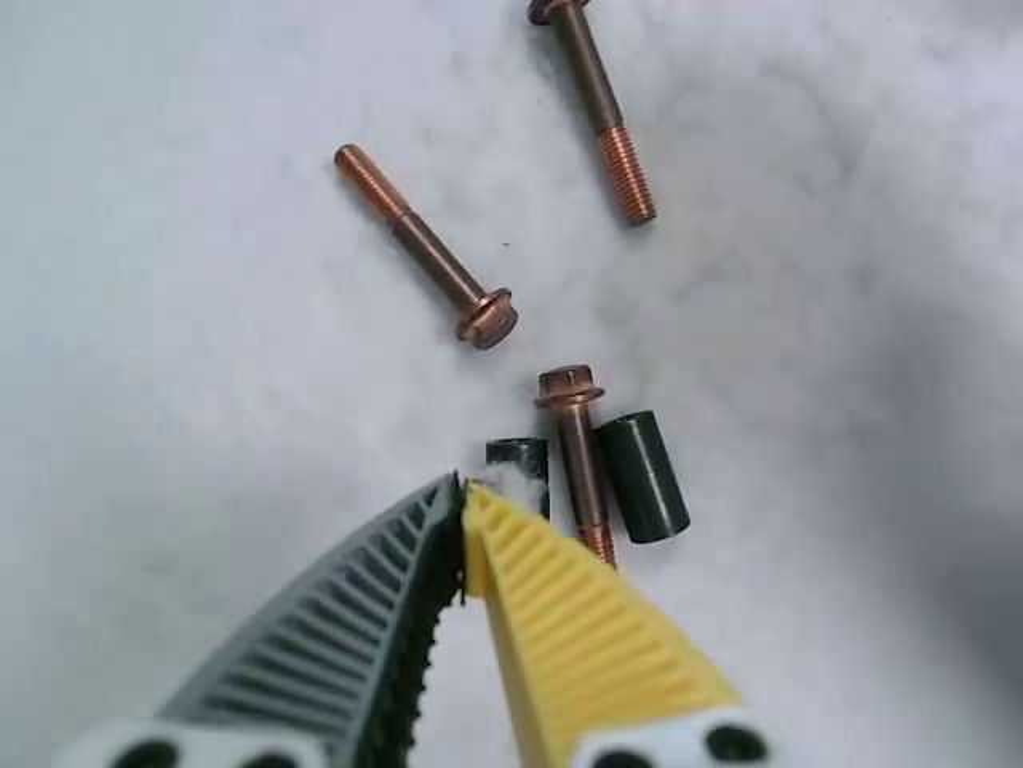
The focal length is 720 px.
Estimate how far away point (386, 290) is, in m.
0.227
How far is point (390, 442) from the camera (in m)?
0.226
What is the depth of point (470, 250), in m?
0.223
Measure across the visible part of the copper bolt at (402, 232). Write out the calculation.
Actual size ≈ 7.6 cm
Opposite edges: (336, 166), (505, 336)
Apparent size = sqrt((505 - 336)^2 + (336 - 166)^2) = 240 px
